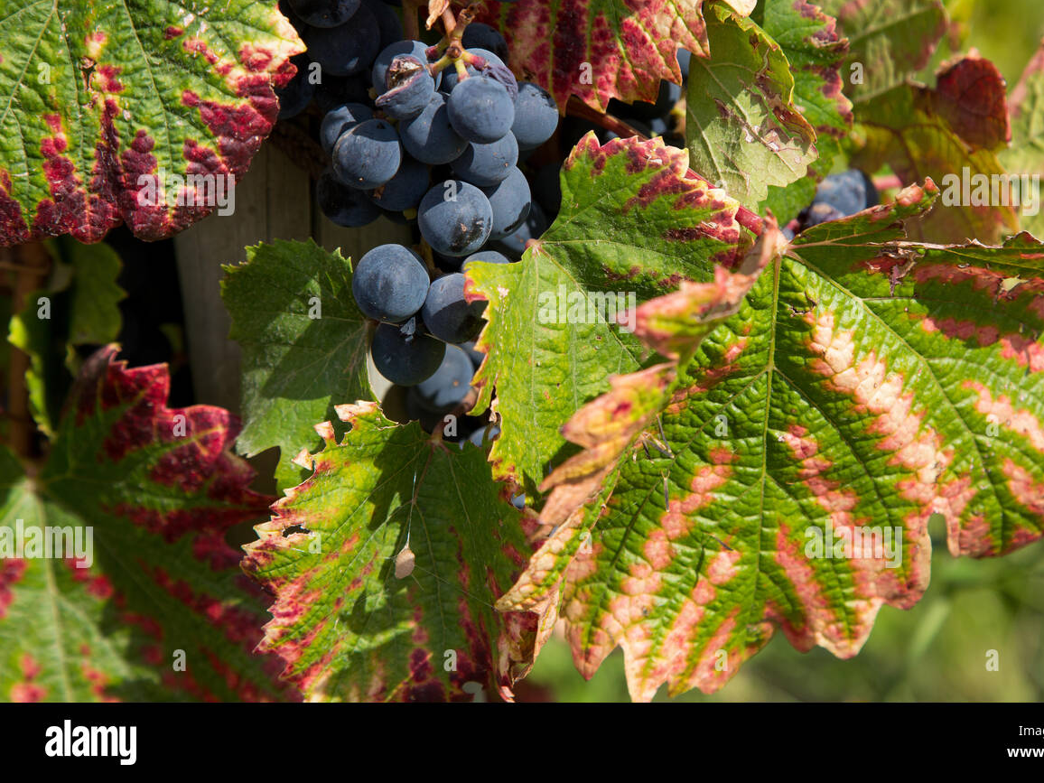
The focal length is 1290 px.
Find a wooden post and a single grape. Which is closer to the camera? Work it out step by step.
Wooden post: at (227, 242), depth ≈ 25.6 cm
Single grape: at (390, 283), depth ≈ 21.5 cm
Depths: 21.5 < 25.6
Closer: single grape
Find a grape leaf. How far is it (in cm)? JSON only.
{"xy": [843, 445], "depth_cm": 23.9}
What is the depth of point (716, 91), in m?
0.24
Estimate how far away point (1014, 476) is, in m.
0.25
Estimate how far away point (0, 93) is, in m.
0.21
